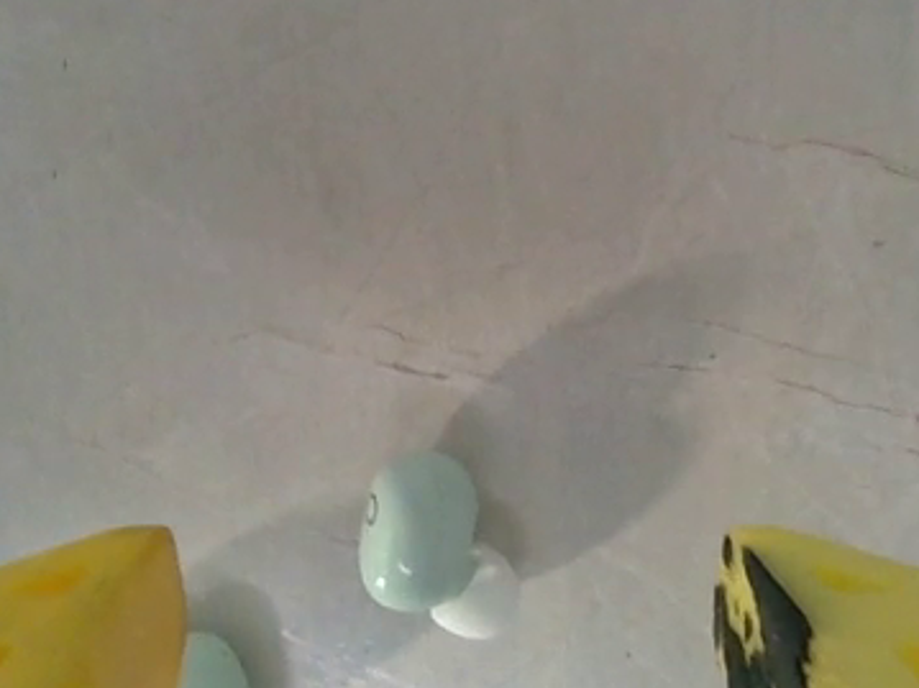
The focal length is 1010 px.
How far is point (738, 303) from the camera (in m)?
0.14
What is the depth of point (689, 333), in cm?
13.7
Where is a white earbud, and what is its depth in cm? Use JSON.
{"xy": [423, 561], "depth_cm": 13.4}
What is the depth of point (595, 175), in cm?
13.7
